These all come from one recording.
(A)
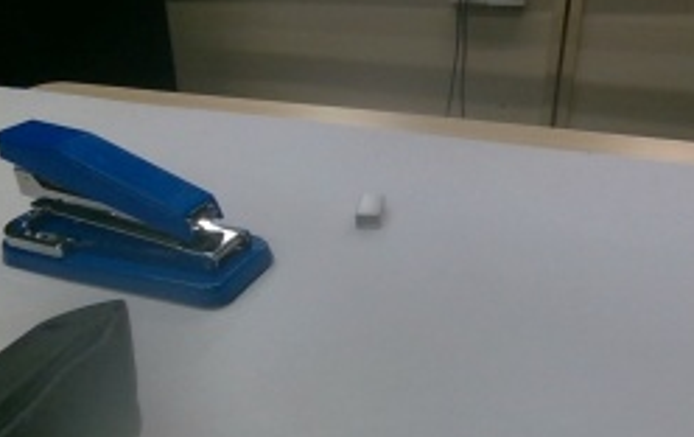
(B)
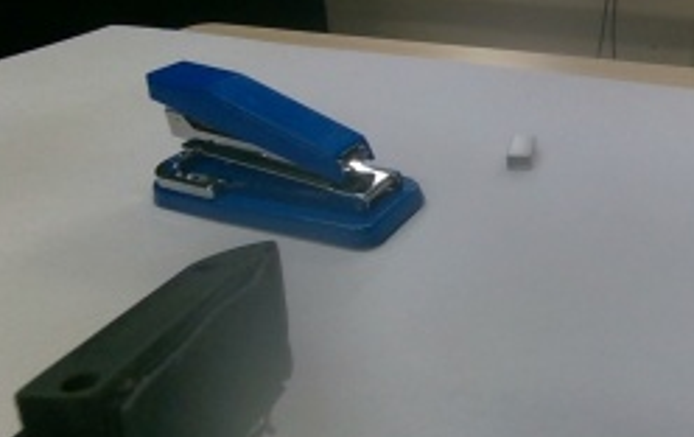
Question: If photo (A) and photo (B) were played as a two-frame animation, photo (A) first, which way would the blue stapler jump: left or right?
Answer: right

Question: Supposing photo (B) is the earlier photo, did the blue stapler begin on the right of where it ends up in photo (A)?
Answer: yes

